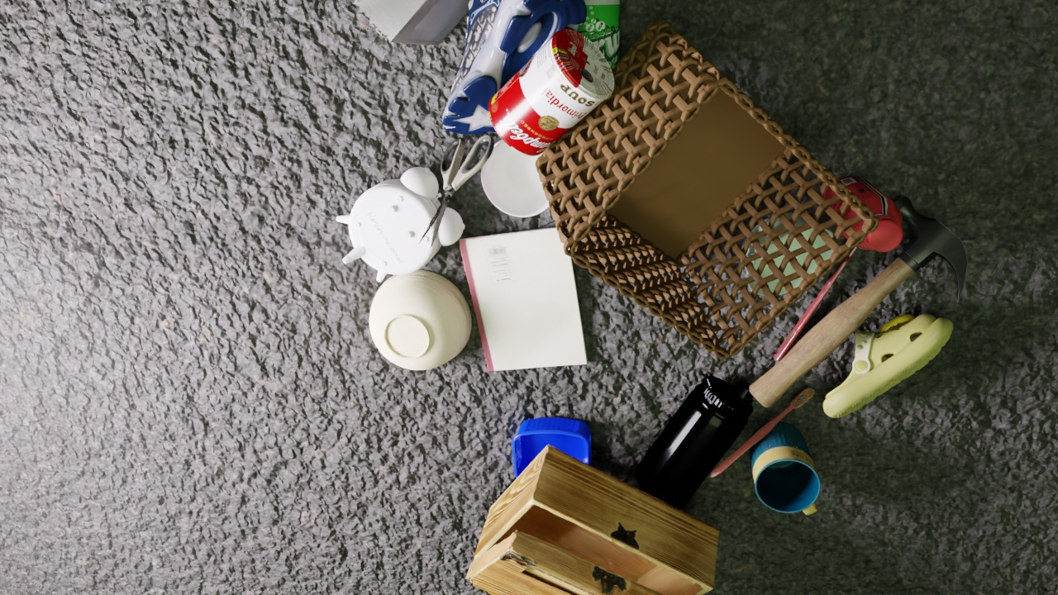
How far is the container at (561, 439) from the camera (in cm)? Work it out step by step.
Edge pixels: (512, 446), (591, 446)
True size across the view ≈ 11.7 cm
Size in pixels = 591 - 512 = 79 px
Focal length ≈ 760 px
Distance from the camera = focal length * true size / size in pixels = 760 * 11.7 / 79 = 112.6 cm
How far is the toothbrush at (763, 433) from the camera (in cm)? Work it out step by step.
Edge pixels: (709, 475), (813, 389)
True size across the view ≈ 18.6 cm
Size in pixels = sqrt((813 - 709)^2 + (475 - 389)^2) = 135 px
Distance from the camera = focal length * true size / size in pixels = 760 * 18.6 / 135 = 104.7 cm
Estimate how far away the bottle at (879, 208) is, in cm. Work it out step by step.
Edge pixels: (860, 177), (881, 252)
True size across the view ≈ 8.9 cm
Size in pixels = sqrt((881 - 860)^2 + (252 - 177)^2) = 78 px
Distance from the camera = focal length * true size / size in pixels = 760 * 8.9 / 78 = 86.7 cm
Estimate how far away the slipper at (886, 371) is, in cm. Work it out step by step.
Edge pixels: (823, 407), (952, 323)
True size across the view ≈ 20.2 cm
Size in pixels = sqrt((952 - 823)^2 + (407 - 323)^2) = 154 px
Distance from the camera = focal length * true size / size in pixels = 760 * 20.2 / 154 = 99.7 cm
